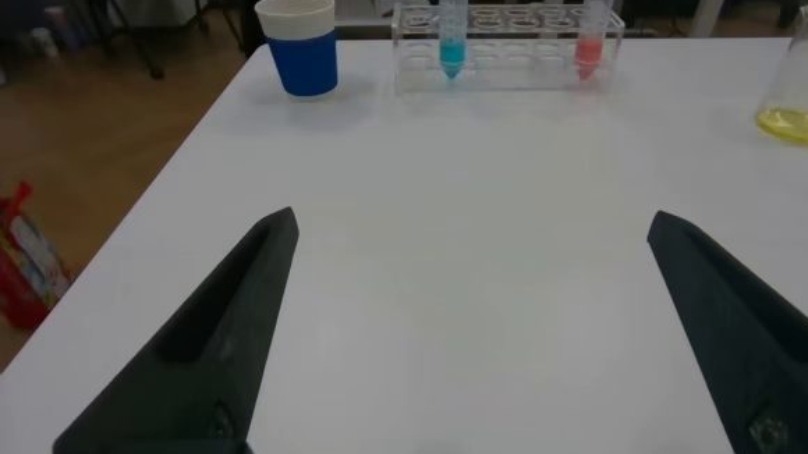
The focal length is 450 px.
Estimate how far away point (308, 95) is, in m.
0.480
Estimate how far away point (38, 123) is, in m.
1.938
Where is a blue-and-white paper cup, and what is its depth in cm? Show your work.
Pixel: (289, 39)
Opposite edges: (269, 46), (334, 44)
Span in the image = sqrt((334 - 269)^2 + (46 - 44)^2) = 65 px
True span: about 6.3 cm
Distance = focal length * true span / span in the image = 450 * 6.3 / 65 = 43.6 cm
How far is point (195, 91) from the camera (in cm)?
215.8
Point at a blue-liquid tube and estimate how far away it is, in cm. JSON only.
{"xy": [450, 50], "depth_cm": 47.3}
